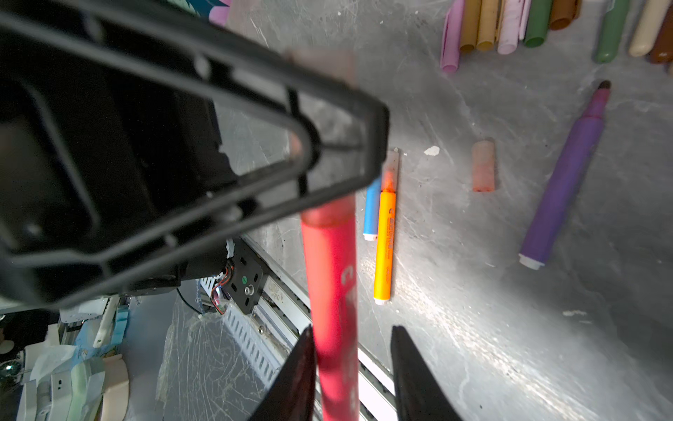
Question: Is the purple marker at (561, 189) less or more of a hazard to an arm working on the right side of the view than to one on the left?
Answer: more

Question: Suppose the purple marker at (561, 189) gets nudged to the left in the picture; would it end up more centred?
Answer: yes

Question: After a horizontal flip of the picture, would the loose reddish-orange cap at (483, 166) sit further to the left or right than the red marker at (330, 262)?
Answer: left

Question: Exchanging the loose reddish-orange cap at (483, 166) with the red marker at (330, 262), does the red marker at (330, 262) travel toward the image's left or right side?
Answer: right

